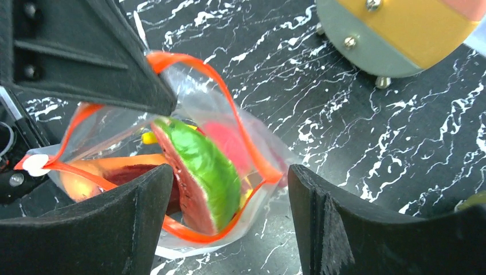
From the tips of the fingers, how far is it to the green rind seen at (191,151)?
A) 2.9 centimeters B) 1.6 centimeters C) 9.9 centimeters D) 5.4 centimeters
A)
